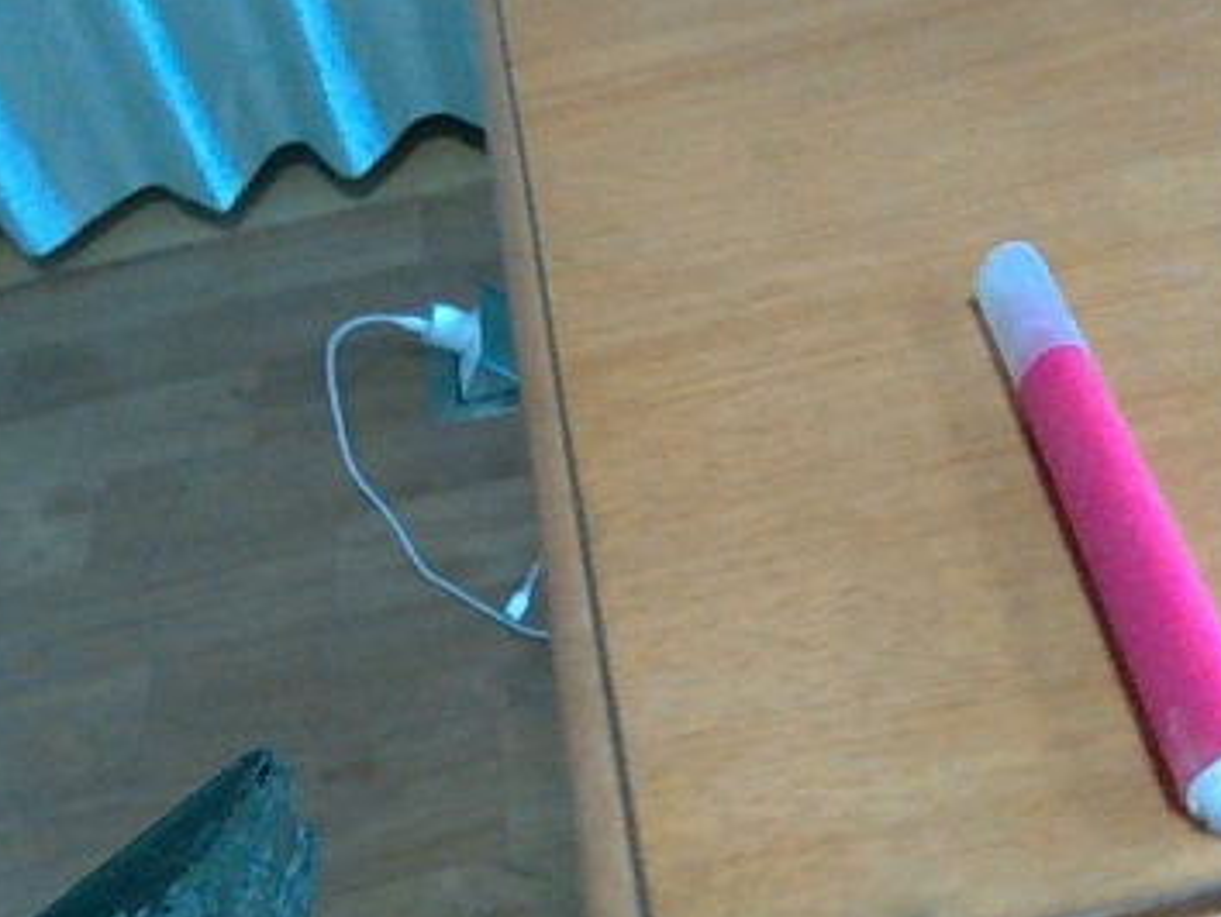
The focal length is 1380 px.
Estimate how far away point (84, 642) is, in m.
0.986
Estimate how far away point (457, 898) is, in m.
0.812
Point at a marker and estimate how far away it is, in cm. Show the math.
Pixel: (1129, 549)
Opposite edges: (1077, 564), (1174, 520)
Size in pixels = sqrt((1174 - 1077)^2 + (564 - 520)^2) = 107 px
Real size: about 1.7 cm
Distance = focal length * real size / size in pixels = 1380 * 1.7 / 107 = 21.9 cm
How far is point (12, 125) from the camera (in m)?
1.254
